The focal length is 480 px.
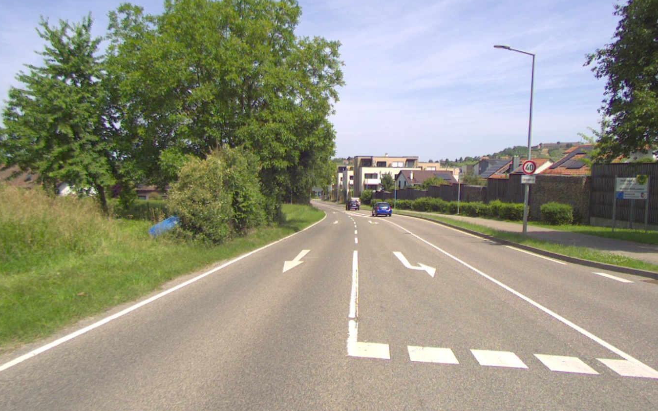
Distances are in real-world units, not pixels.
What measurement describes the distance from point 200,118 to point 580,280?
16366 mm

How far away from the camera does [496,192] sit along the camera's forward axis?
1750 inches

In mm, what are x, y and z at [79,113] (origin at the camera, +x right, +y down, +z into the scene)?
(-11253, -3969, 21470)

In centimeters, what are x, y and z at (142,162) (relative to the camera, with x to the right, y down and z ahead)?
(-828, -182, 2114)

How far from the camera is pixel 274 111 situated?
21.8 meters

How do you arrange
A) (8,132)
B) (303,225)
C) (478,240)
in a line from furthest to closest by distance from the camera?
(303,225), (8,132), (478,240)

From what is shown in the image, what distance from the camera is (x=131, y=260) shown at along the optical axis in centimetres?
977

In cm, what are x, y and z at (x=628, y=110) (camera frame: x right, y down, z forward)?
(992, -303, 1662)

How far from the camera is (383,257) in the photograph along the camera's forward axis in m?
12.9

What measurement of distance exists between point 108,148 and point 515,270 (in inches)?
699

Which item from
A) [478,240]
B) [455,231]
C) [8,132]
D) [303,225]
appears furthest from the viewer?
[303,225]

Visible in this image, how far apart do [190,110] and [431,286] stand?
1689cm

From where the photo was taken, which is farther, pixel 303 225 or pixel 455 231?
pixel 303 225

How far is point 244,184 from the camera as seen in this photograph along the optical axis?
16.8 meters

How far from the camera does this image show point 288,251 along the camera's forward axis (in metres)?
14.2

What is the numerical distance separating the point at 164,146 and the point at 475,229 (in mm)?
15796

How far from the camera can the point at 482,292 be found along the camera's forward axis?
8.27m

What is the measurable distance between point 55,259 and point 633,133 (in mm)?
17214

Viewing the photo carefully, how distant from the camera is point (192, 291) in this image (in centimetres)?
785

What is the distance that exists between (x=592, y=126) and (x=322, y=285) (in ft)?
94.7

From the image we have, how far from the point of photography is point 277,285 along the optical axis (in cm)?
843

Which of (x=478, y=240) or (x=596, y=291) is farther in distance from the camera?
(x=478, y=240)

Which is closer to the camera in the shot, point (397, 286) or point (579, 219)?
point (397, 286)
